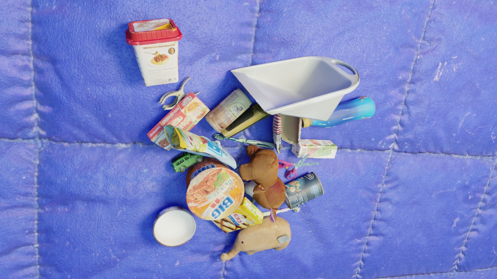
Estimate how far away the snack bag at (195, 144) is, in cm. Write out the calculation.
Opposite edges: (165, 134), (233, 157)
Real size ≈ 17.5 cm
Size in the image = √((233 − 165)² + (157 − 134)²) = 72 px
Focal length ≈ 360 px
Distance from the camera = focal length × real size ÷ size in the image = 360 × 17.5 ÷ 72 = 87.5 cm
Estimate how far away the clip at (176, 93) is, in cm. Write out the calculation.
Opposite edges: (165, 110), (197, 91)
Real size ≈ 9.1 cm
Size in the image = √((197 − 165)² + (110 − 91)²) = 37 px
Distance from the camera = focal length × real size ÷ size in the image = 360 × 9.1 ÷ 37 = 88.5 cm
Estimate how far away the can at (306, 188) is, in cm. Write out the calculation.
Opposite edges: (284, 201), (322, 184)
Real size ≈ 12.1 cm
Size in the image = √((322 − 284)² + (201 − 184)²) = 42 px
Distance from the camera = focal length × real size ÷ size in the image = 360 × 12.1 ÷ 42 = 103.7 cm
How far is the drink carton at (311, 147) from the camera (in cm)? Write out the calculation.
Opposite edges: (291, 147), (337, 149)
Real size ≈ 13.2 cm
Size in the image = √((337 − 291)² + (149 − 147)²) = 46 px
Distance from the camera = focal length × real size ÷ size in the image = 360 × 13.2 ÷ 46 = 103.3 cm
